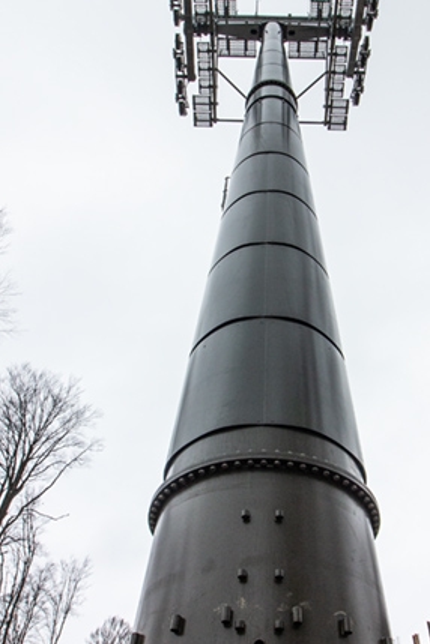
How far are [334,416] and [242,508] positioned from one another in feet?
4.62

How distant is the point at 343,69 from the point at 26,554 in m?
18.2

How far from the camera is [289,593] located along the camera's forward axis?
12.9ft

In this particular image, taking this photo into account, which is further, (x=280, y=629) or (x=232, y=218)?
(x=232, y=218)

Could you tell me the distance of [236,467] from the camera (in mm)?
4715

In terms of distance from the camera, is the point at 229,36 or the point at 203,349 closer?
the point at 203,349

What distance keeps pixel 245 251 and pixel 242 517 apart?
354cm

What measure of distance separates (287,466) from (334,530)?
0.59m

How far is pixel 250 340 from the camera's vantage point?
5801 millimetres

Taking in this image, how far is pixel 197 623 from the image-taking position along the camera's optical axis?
3913 mm

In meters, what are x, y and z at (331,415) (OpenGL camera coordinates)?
(1.08, -0.84, -5.36)

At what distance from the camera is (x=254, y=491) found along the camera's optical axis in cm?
452

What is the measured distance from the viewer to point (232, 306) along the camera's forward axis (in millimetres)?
6303

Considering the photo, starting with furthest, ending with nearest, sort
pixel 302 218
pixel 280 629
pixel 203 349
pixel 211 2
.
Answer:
pixel 211 2 > pixel 302 218 > pixel 203 349 > pixel 280 629

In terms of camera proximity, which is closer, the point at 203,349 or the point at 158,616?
the point at 158,616

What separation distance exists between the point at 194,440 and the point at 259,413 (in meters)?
0.63

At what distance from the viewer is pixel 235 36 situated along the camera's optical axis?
17.6 meters

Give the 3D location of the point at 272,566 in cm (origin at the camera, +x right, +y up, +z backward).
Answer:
(41, -166, -404)

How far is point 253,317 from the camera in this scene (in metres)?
6.03

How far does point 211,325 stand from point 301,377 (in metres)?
1.33

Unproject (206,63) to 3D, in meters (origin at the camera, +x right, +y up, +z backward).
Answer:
(-0.19, 7.64, -17.41)

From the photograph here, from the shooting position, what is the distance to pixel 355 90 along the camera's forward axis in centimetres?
1694

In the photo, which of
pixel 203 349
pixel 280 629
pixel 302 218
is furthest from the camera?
pixel 302 218
